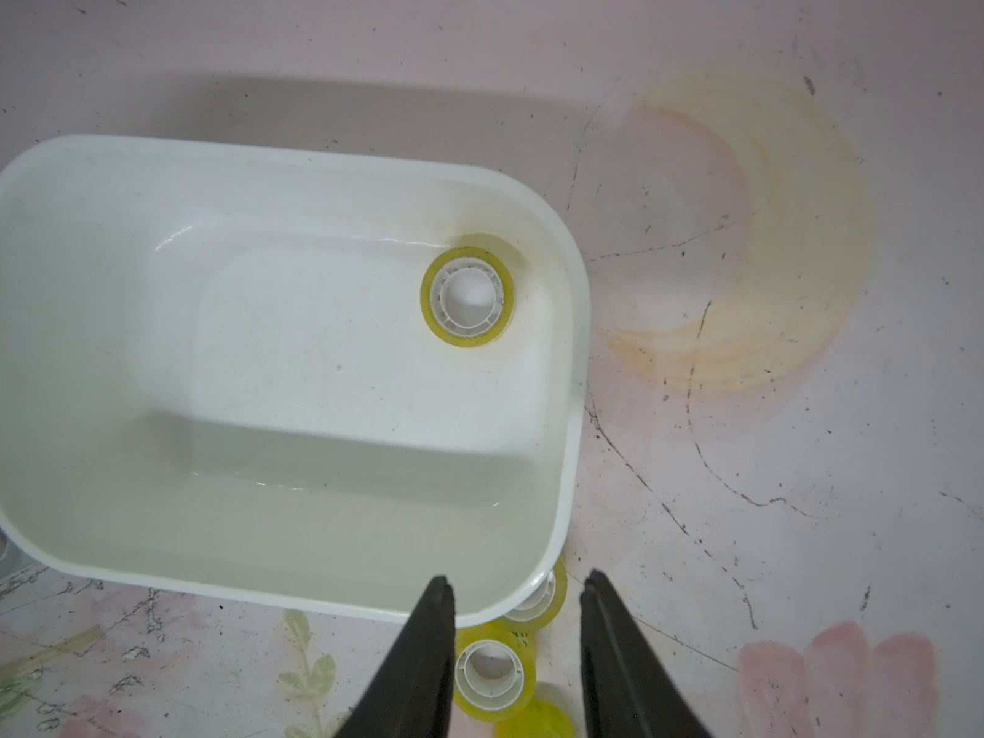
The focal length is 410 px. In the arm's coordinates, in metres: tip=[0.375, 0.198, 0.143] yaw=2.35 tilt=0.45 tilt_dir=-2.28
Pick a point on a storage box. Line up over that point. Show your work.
Storage box: pixel (286, 157)
Going straight down, the gripper lands at: (524, 461)
Error right in the image: about -0.090 m
Error up in the image: about 0.122 m
Image right, in the arm's axes = (cos(yaw), sin(yaw)) = (cos(2.35), sin(2.35)) = (-0.703, 0.711)
Image up, in the arm's axes = (-sin(yaw), cos(yaw)) = (-0.711, -0.703)
Move = error right * image right + error up * image up = -0.090 * (-0.703, 0.711) + 0.122 * (-0.711, -0.703) = (-0.023, -0.150) m
New position = tip + move = (0.375, 0.198) + (-0.023, -0.150) = (0.352, 0.048) m
Length of the move = sqrt((-0.023)^2 + (-0.150)^2) = 0.152 m
Lined up before moving (within 0.02 m)? 0.152 >= 0.02, so no
